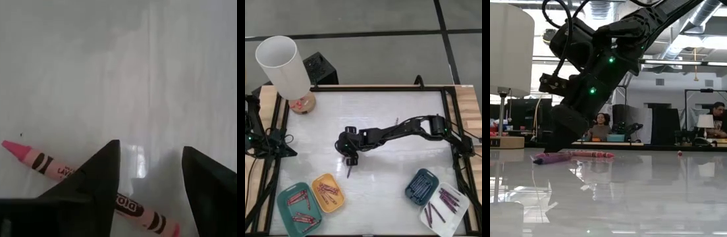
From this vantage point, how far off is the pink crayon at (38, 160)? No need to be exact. 101 millimeters
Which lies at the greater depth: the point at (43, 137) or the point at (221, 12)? The point at (221, 12)
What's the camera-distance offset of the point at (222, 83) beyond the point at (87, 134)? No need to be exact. 21 millimeters
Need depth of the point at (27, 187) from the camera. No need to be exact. 102 millimeters
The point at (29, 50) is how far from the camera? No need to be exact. 117 millimeters
